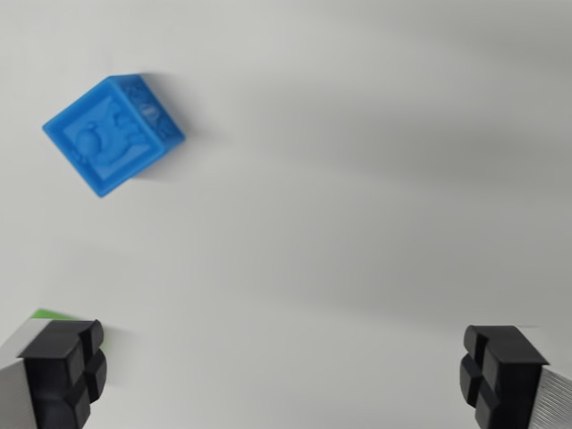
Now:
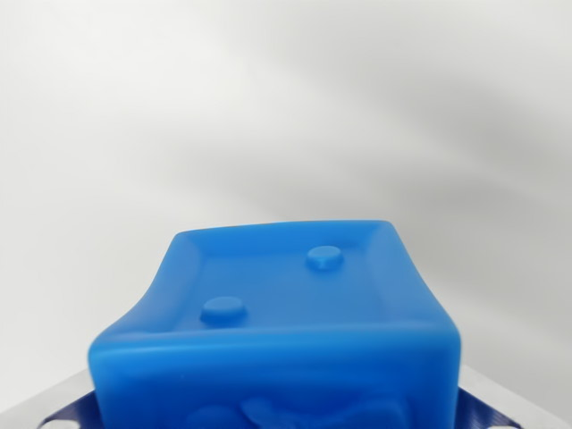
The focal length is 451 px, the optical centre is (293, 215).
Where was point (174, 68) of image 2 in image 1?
out of view
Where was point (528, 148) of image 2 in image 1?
[283, 162]
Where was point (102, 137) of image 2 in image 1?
out of view
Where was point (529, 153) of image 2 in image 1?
[285, 165]
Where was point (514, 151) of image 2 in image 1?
[272, 166]
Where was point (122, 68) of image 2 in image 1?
out of view
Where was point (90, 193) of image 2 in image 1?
out of view
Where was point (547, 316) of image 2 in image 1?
[346, 289]
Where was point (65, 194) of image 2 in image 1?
out of view
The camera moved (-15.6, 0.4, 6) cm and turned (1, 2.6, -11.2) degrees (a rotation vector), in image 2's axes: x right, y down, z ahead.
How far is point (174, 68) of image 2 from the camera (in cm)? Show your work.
In image 1: out of view, so can't triangulate
Depth ≈ 25.9 cm
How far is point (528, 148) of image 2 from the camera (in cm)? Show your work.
In image 1: (283, 162)
Lens distortion: small
Corrected for the turn = (283, 162) rotated by (-1, -2.6, 11.2) degrees = (272, 167)
Disparity in x = 272 - 528 = -256 px
Pixels from centre = 272 - 293 = -21 px
Depth = (focal length * move right - pixels from centre * move ahead) / disparity = (451 * (-15.6) - (-21) * 6) / (-256) = (-7035.6 - (-126)) / (-256) = -6909.6 / (-256) = 27.0 cm
